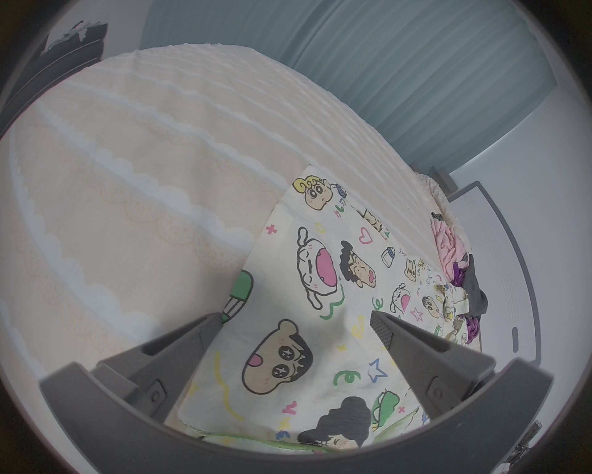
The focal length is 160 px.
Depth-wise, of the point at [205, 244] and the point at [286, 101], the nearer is the point at [205, 244].
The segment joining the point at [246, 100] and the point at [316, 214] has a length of 23.0 centimetres.
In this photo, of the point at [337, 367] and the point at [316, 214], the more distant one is the point at [316, 214].
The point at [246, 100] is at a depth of 20.4 centimetres.
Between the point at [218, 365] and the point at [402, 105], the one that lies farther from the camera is the point at [402, 105].
